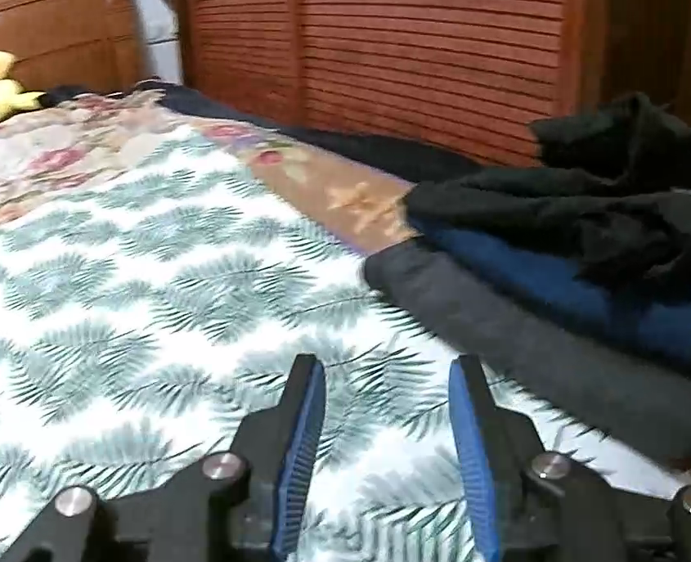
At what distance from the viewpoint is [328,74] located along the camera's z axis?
104.1 centimetres

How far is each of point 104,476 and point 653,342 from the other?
0.471 metres

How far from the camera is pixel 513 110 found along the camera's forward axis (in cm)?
72.5

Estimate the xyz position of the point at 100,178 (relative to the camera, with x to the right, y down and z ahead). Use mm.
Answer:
(-529, -208, 973)

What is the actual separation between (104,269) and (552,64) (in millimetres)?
720

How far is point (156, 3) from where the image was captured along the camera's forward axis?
174.9cm

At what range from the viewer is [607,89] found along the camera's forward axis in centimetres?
62.3

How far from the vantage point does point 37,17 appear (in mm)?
1384

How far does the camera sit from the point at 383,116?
0.958 m

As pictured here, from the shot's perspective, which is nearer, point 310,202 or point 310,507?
point 310,507

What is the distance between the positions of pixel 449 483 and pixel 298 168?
1.949ft

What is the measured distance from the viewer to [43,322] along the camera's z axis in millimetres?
579

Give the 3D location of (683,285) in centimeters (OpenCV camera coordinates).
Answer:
(25.1, 0.8, 31.4)

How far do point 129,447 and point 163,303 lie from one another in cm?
22.5

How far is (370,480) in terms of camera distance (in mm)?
387

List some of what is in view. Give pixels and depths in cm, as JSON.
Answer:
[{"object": "leaf-print bedspread", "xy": [69, 311], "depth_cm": 59.6}, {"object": "folded blue garment", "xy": [600, 303], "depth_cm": 35.8}, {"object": "crumpled black garment", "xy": [600, 204], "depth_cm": 34.7}]

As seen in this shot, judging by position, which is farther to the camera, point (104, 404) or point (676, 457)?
point (104, 404)

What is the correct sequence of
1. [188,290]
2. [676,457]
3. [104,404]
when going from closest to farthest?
1. [676,457]
2. [104,404]
3. [188,290]
